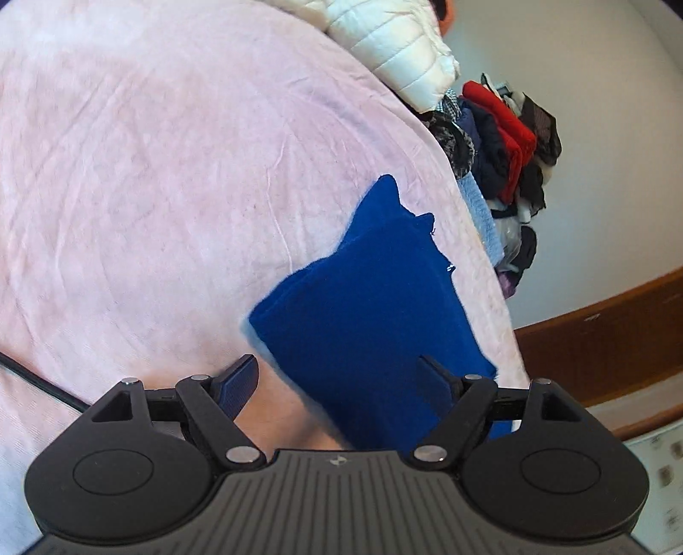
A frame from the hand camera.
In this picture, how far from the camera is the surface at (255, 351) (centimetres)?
Its depth is about 15.8 cm.
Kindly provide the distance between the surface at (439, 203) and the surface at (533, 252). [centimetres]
They're about 182.4 cm apart.
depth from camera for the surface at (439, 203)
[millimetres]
About 481 mm from the camera.
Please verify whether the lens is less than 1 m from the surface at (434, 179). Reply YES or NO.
YES
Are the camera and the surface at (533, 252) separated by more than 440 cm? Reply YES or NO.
NO
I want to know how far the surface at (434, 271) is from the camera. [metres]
0.318 m from the camera.
